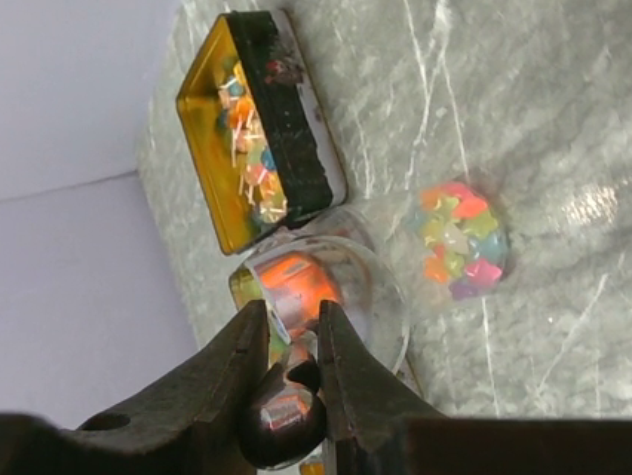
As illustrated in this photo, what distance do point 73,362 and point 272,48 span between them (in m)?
0.662

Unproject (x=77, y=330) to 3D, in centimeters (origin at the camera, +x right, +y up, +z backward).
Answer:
(-38.0, -14.8, -92.3)

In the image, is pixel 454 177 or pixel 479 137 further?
pixel 454 177

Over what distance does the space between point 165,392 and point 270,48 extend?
1.339 ft

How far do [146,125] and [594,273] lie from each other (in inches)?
29.59

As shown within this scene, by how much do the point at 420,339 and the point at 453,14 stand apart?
22.2 cm

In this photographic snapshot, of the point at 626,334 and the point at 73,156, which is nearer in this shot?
the point at 626,334

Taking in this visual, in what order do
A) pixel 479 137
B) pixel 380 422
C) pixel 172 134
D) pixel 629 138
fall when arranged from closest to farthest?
pixel 380 422 < pixel 629 138 < pixel 479 137 < pixel 172 134

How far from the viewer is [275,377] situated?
0.108 m

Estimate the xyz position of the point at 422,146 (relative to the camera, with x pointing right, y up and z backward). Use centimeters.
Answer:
(6.8, 5.8, -37.4)

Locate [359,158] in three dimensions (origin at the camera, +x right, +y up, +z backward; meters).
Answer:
(0.033, 0.059, -0.437)

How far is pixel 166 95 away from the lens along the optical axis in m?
0.784

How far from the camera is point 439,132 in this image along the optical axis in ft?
1.176

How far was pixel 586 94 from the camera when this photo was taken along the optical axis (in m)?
0.270

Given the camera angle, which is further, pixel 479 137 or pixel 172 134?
pixel 172 134

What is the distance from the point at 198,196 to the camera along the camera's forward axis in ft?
2.531

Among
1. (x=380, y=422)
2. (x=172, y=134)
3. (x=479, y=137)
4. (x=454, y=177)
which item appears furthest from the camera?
(x=172, y=134)

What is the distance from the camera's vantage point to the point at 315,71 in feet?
1.510

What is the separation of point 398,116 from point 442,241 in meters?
0.088

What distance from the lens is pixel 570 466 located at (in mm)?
32

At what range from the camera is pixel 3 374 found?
861mm

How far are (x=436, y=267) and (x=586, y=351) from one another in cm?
10.2

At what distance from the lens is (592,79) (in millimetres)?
266
